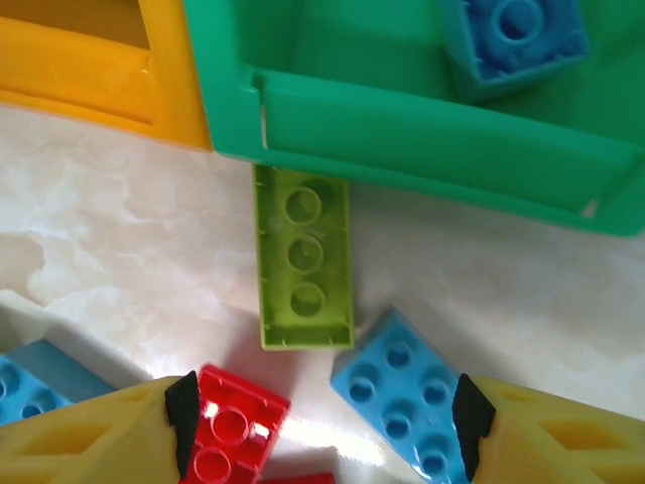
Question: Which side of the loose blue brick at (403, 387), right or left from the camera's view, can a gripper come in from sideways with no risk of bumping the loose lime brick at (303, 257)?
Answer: right

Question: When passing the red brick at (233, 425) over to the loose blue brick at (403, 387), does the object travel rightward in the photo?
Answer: yes

